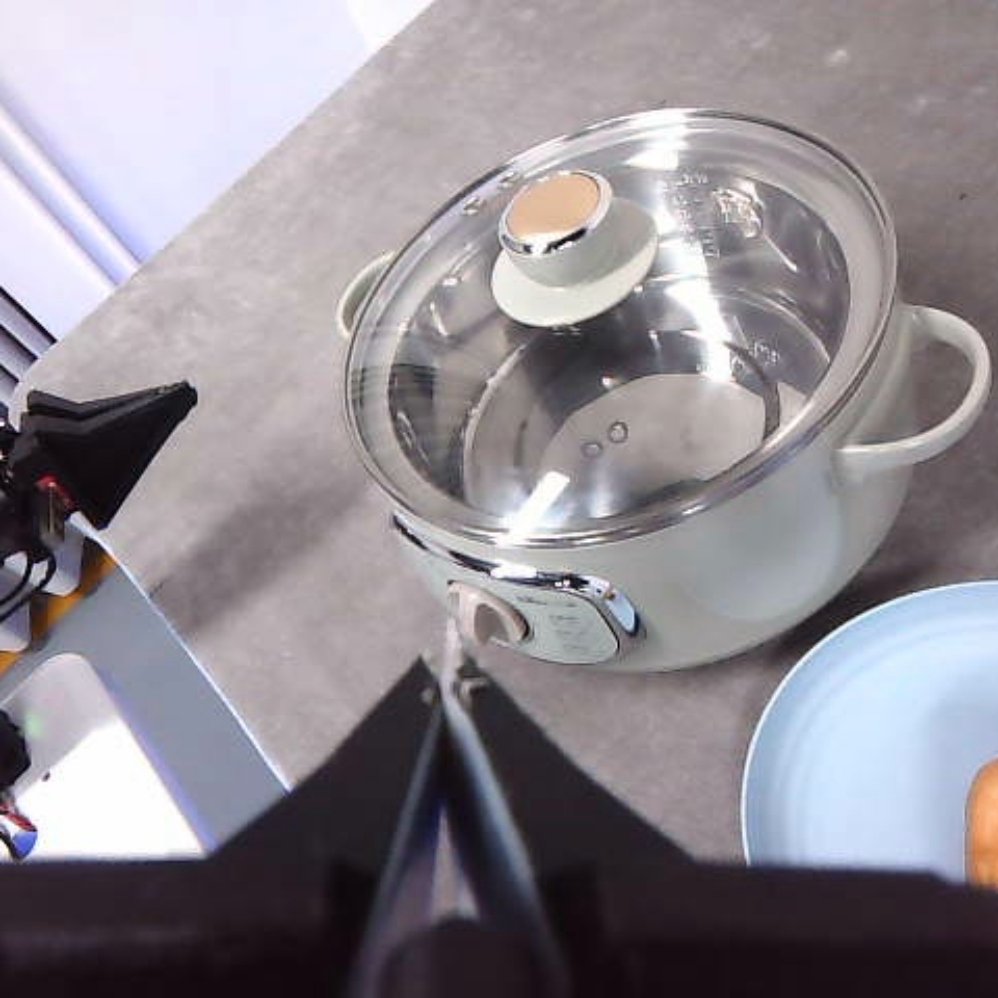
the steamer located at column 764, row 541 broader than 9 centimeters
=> Yes
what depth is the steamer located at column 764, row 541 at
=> 35.6 centimeters
